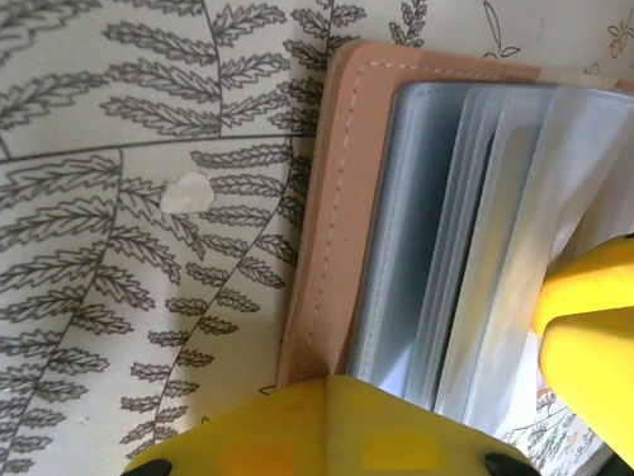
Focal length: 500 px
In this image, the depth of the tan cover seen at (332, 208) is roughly 2.9 inches.
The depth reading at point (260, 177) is 2.8 inches.
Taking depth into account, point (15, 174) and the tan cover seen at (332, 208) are 1.6 inches apart.
